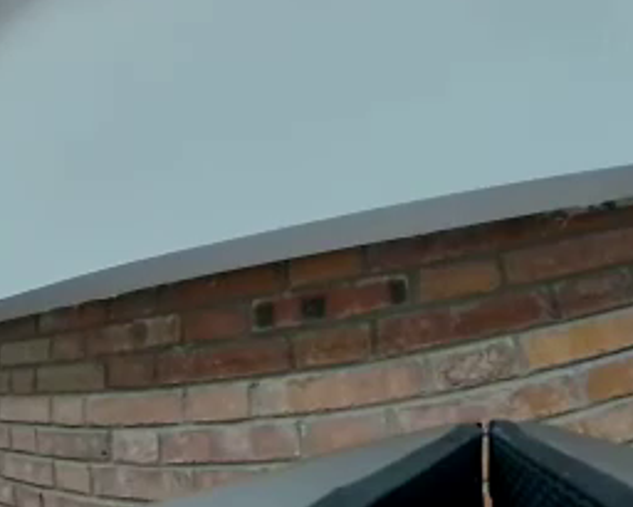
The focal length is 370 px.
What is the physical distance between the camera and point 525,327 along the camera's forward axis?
1.316ft

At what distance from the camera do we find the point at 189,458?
0.529 meters

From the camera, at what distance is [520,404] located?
0.374 metres

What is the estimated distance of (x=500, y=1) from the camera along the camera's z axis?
0.429m

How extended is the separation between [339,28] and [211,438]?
60.1 centimetres

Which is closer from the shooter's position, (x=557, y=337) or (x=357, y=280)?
(x=557, y=337)

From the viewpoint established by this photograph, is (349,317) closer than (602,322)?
No

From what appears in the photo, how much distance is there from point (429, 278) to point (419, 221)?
0.318ft

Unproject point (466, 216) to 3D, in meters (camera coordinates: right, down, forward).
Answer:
(0.168, -0.044, 0.405)

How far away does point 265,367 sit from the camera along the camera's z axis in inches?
20.70

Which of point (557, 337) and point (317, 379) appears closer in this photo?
point (557, 337)

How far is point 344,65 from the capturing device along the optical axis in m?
0.476

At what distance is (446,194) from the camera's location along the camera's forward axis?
35.9 centimetres

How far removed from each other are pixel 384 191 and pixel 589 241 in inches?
11.36

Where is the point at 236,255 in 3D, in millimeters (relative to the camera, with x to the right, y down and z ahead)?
(-99, 3, 493)

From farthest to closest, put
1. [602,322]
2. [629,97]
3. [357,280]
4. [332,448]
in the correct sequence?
[357,280] → [332,448] → [602,322] → [629,97]

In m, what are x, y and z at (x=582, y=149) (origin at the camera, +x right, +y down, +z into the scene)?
(0.268, -0.115, 0.312)

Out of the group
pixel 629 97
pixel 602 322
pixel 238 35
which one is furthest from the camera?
pixel 238 35

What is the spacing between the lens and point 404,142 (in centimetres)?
39.7

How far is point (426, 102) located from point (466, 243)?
19.3 centimetres

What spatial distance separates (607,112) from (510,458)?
1.370 ft

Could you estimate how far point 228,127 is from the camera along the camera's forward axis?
0.508m

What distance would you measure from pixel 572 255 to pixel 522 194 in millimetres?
137
